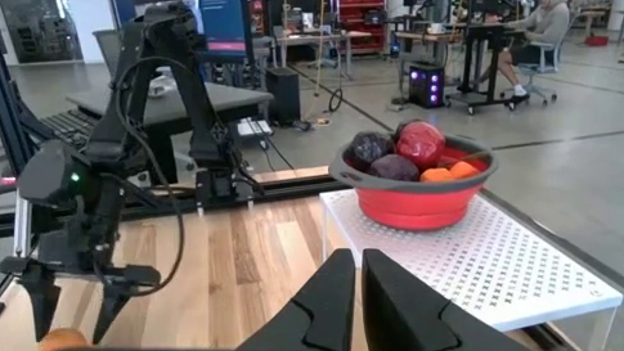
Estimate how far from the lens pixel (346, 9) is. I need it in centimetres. Depth: 561.1 cm.
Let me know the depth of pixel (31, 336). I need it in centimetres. 56.4 cm from the camera.
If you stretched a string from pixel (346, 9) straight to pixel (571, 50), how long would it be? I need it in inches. Approximately 145.1 in.
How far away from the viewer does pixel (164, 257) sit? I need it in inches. About 29.1 in from the camera.
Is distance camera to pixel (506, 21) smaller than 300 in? yes
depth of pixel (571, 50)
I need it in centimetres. 643.3 cm from the camera.
